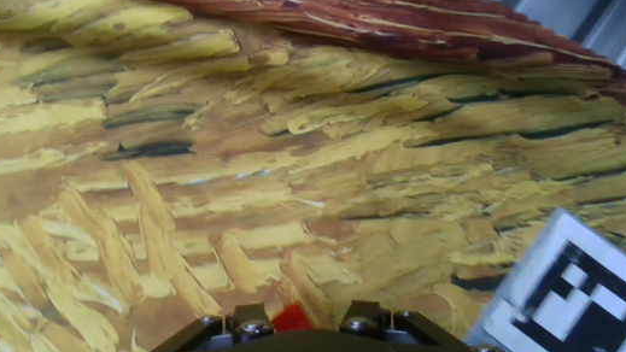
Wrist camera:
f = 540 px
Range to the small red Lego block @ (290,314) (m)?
About 0.274 m
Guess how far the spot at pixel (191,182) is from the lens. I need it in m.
About 0.288 m
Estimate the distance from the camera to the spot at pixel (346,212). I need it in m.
About 0.281 m
